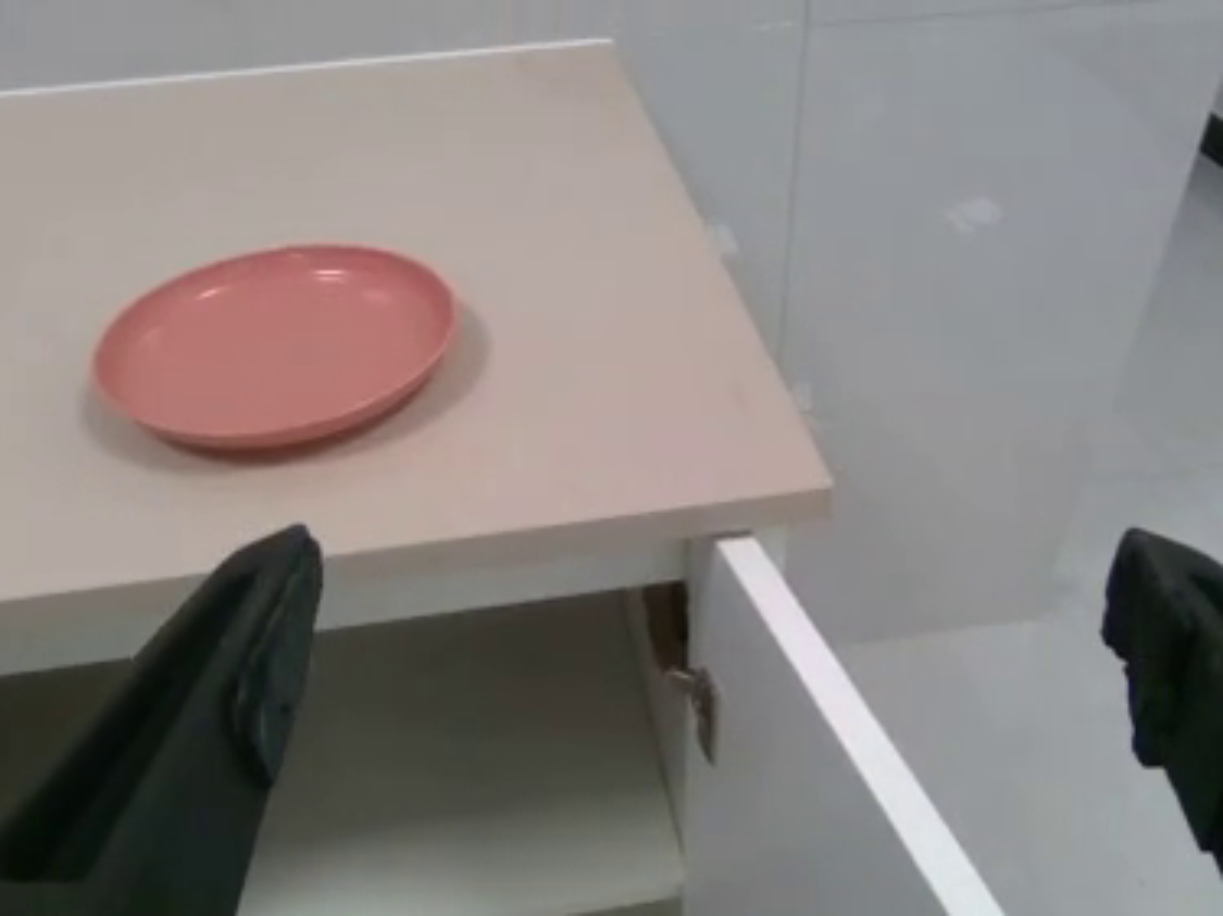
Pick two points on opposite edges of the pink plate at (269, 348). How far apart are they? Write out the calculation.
Physical size ≈ 16.6 cm
Edge pixels: (95, 378), (456, 318)
Size in pixels = √((456 − 95)² + (378 − 318)²) = 366 px
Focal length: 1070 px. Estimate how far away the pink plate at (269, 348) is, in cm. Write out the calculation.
Distance = focal length × physical size / size in pixels = 1070 × 16.6 / 366 = 48.5 cm
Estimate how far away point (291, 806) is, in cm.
74.8
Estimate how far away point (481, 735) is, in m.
0.784
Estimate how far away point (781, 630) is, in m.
0.410
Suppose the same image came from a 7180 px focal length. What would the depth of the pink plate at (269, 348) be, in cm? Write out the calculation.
Distance = focal length × physical size / size in pixels = 7180 × 16.6 / 366 = 325.7 cm
